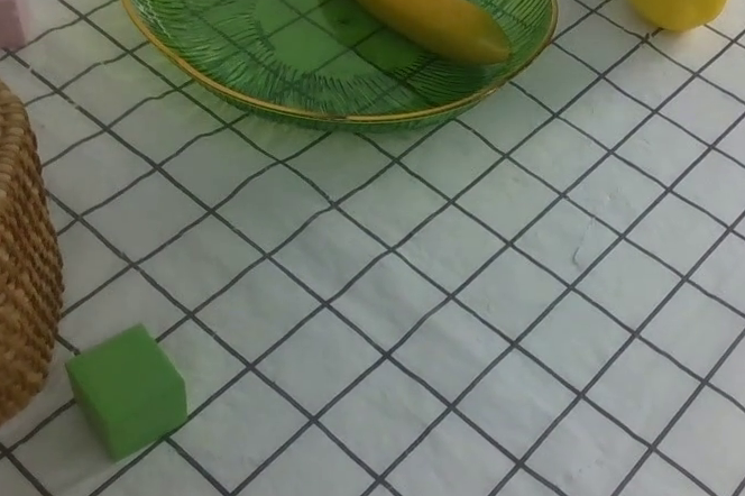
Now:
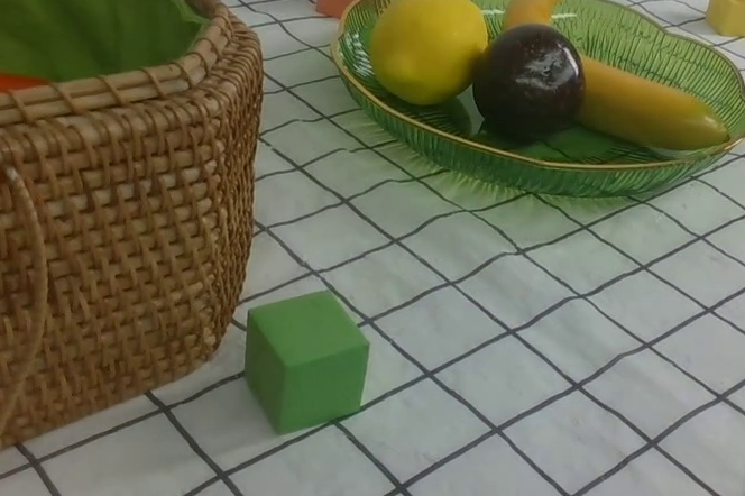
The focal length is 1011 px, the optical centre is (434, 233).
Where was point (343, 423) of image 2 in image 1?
[173, 437]
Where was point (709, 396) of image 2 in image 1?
[504, 345]
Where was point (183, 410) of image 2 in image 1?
[24, 450]
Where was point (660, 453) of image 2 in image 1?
[457, 416]
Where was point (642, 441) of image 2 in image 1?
[442, 406]
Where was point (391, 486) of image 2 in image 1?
out of view
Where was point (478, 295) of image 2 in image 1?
[293, 266]
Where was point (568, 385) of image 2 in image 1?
[378, 356]
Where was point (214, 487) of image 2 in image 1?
out of view
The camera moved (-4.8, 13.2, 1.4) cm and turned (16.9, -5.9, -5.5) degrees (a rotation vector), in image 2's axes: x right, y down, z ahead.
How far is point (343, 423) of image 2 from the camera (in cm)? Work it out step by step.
Same point in image 1: (173, 437)
Lens distortion: small
With the camera's turn undone = (173, 437) rotated by (-16.9, 5.9, 5.5) degrees = (225, 743)
Shift in y = 743 - 423 = 320 px
Pixels from centre = 743 - 233 = 510 px
Depth = (focal length · move down - pixels from centre · move ahead) / shift = (1011 · 13.2 - 510 · 1.4) / 320 = (13345.2 - 714) / 320 = 12631.2 / 320 = 39.5 cm
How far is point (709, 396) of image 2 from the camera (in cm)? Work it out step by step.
Same point in image 1: (504, 345)
Lens distortion: small
With the camera's turn undone = (504, 345) rotated by (-16.9, 5.9, 5.5) degrees = (593, 683)
Shift in y = 683 - 396 = 287 px
Pixels from centre = 683 - 233 = 450 px
Depth = (focal length · move down - pixels from centre · move ahead) / shift = (1011 · 13.2 - 450 · 1.4) / 287 = (13345.2 - 630) / 287 = 12715.2 / 287 = 44.3 cm
